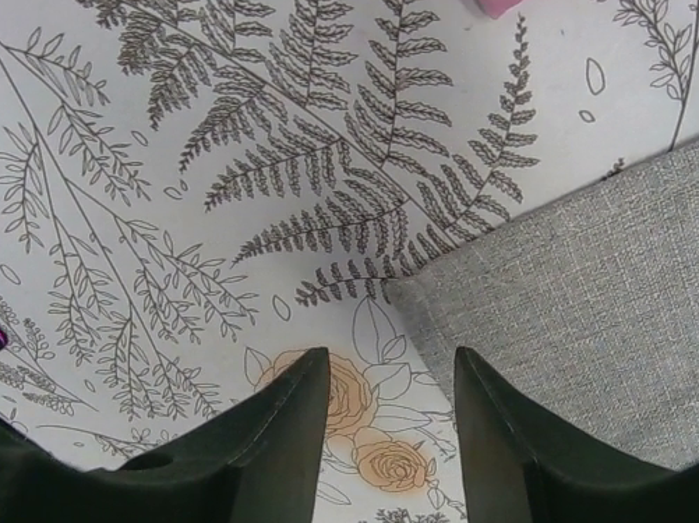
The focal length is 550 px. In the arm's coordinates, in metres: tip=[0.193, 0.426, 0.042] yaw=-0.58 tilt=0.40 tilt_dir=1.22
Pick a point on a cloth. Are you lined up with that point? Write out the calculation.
Cloth: pixel (660, 304)
Where the gripper would land: (398, 317)
Gap right in the picture ≈ 0.076 m
Gap up in the picture ≈ 0.008 m
Picture right, in the arm's axes = (cos(yaw), sin(yaw)) = (cos(-0.58), sin(-0.58)) = (0.836, -0.548)
Picture up, in the arm's axes = (-sin(yaw), cos(yaw)) = (0.548, 0.836)
Move = gap right × picture right + gap up × picture up = 0.076 × (0.836, -0.548) + 0.008 × (0.548, 0.836) = (0.068, -0.035) m
Goal = tip + move = (0.193, 0.426) + (0.068, -0.035) = (0.261, 0.391) m
Length of the move = √(0.068² + (-0.035)²) = 0.076 m
Lined up (within 0.02 m)? 0.076 ≥ 0.02, so no
